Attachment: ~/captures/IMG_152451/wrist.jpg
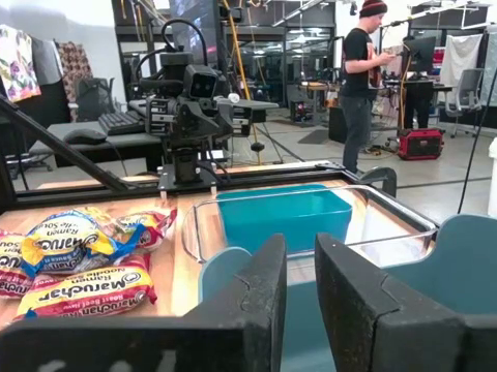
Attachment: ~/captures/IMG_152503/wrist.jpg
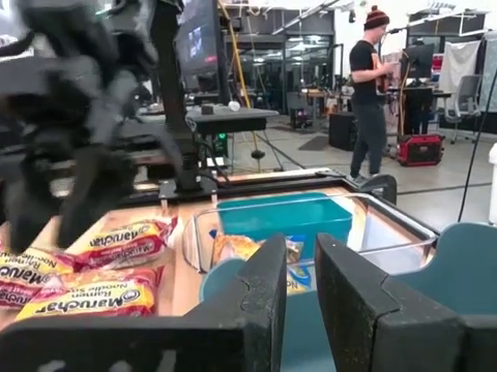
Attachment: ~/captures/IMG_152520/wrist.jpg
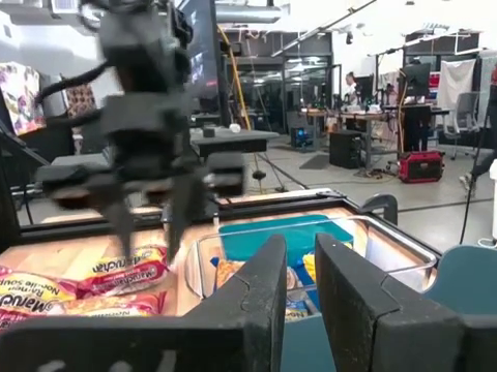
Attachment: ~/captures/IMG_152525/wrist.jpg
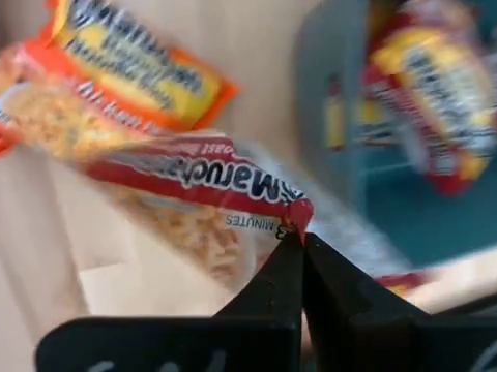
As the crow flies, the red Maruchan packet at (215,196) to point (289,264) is 4.3 centimetres.
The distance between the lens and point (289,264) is 8.0 centimetres.
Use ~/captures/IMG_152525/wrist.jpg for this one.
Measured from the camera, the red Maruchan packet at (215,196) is 11.5 centimetres away.
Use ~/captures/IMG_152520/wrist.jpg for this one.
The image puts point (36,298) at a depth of 40.8 centimetres.
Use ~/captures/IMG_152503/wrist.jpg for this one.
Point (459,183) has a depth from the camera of 301.1 centimetres.
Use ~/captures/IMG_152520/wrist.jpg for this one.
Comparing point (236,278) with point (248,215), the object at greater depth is point (248,215).
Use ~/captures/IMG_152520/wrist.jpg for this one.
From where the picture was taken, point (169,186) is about 32.4 centimetres away.
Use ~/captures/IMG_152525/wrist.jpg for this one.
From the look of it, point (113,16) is 19.4 centimetres from the camera.
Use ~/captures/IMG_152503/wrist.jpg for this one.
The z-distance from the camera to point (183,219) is 67.6 centimetres.
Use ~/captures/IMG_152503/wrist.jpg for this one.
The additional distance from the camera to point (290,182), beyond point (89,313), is 47.4 centimetres.
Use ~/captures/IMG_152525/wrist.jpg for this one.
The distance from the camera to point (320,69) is 22.8 centimetres.
